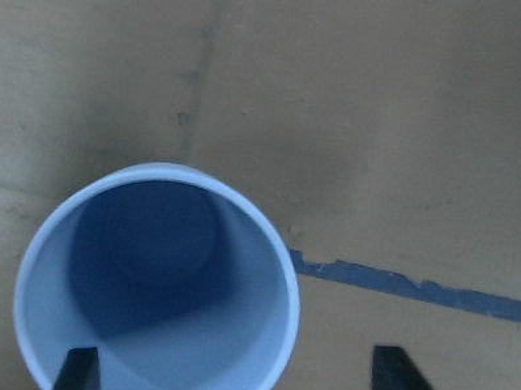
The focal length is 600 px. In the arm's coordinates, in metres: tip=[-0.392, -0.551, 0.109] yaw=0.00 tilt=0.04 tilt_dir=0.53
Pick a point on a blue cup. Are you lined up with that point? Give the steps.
Blue cup: pixel (157, 269)
Where the gripper would land: (216, 265)
Offset right in the image ~ -0.026 m
Offset up in the image ~ -0.005 m
Image right, in the arm's axes = (cos(yaw), sin(yaw)) = (cos(0.00), sin(0.00)) = (1.000, 0.000)
Image up, in the arm's axes = (-sin(yaw), cos(yaw)) = (0.000, 1.000)
Move = offset right * image right + offset up * image up = -0.026 * (1.000, 0.000) + (-0.005) * (0.000, 1.000) = (-0.026, -0.005) m
New position = tip + move = (-0.392, -0.551) + (-0.026, -0.005) = (-0.418, -0.556) m
Distance to move = sqrt((-0.026)**2 + (-0.005)**2) = 0.026 m
Lined up (within 0.02 m)? 0.026 >= 0.02, so no
